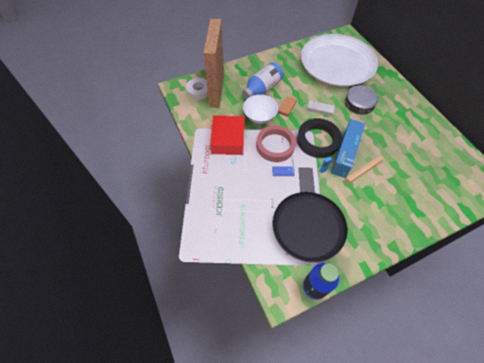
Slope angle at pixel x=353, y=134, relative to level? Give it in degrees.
0
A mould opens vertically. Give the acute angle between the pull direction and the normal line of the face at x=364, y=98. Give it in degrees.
0
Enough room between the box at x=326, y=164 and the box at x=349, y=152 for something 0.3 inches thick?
yes
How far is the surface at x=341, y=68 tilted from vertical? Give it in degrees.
90
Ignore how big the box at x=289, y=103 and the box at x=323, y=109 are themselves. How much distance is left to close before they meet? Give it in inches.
1.3
